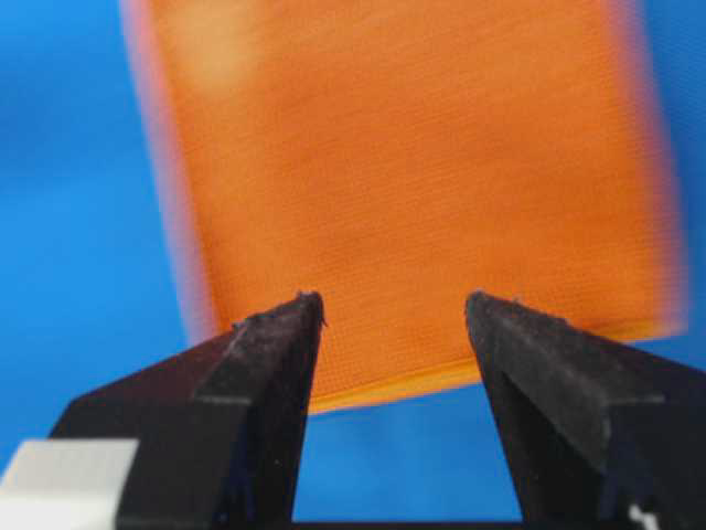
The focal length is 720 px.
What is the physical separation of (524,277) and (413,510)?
0.264 ft

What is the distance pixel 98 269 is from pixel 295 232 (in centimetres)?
8.0

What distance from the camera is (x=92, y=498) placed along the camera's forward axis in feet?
0.24

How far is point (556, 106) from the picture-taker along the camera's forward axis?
20.6cm

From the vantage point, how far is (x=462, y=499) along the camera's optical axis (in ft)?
0.72

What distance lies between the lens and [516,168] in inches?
8.24

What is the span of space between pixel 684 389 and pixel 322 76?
0.17m

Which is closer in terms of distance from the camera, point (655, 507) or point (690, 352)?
point (655, 507)

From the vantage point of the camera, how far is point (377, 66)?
221 millimetres

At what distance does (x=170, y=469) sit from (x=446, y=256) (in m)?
0.15

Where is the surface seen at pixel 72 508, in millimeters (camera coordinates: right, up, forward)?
(-27, -22, 69)

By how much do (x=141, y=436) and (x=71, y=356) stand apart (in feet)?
0.66

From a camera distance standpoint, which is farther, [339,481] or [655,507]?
[339,481]

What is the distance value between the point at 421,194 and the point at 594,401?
0.13 m

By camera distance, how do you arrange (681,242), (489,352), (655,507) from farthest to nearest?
(681,242)
(489,352)
(655,507)

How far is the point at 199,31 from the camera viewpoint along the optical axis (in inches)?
9.39

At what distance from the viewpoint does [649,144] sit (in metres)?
0.20

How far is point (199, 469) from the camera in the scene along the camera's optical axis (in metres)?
0.08

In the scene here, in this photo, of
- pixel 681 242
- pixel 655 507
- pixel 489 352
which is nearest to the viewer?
pixel 655 507

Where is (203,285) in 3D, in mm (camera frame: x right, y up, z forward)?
(-48, -3, 238)

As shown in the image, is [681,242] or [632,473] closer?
[632,473]

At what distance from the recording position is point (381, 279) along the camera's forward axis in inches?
8.67

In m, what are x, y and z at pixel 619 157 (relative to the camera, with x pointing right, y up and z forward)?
(0.076, 0.033, 0.202)
